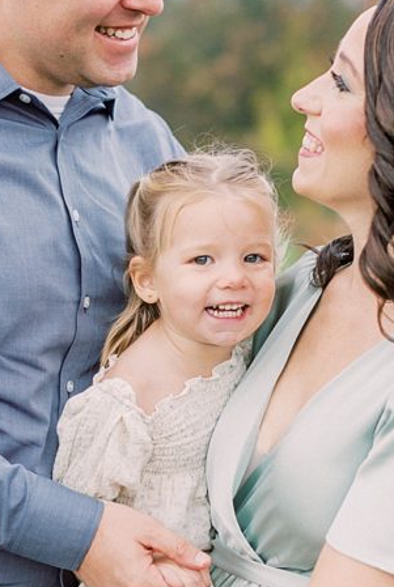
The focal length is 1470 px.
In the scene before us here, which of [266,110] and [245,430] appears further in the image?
[266,110]

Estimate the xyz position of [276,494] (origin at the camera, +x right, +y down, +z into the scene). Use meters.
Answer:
(0.12, 0.30, 2.22)

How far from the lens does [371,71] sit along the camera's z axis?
2.20 meters

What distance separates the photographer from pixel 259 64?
10516mm

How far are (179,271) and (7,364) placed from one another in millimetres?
328

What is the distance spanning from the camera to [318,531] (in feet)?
7.20

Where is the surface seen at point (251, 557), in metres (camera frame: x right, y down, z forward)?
(0.09, 0.41, 2.28)

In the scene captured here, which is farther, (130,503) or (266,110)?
(266,110)

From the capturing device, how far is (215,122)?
417 inches

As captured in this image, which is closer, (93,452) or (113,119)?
(93,452)

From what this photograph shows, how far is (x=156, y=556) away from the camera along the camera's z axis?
231 centimetres

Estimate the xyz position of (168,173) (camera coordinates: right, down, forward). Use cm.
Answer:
(-5, -20, 247)

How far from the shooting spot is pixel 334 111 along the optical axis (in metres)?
2.26

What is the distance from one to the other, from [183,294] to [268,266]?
0.16 m

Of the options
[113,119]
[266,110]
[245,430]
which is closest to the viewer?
[245,430]

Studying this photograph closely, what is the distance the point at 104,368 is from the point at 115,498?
0.80 ft

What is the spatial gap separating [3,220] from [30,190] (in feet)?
0.32

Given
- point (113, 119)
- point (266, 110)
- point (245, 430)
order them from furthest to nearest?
point (266, 110) > point (113, 119) > point (245, 430)

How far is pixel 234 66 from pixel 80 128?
7.85 metres

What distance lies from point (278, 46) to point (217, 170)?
8.18m

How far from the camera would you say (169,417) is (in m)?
2.39

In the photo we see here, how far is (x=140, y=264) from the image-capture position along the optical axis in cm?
249

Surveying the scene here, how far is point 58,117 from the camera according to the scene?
264 cm
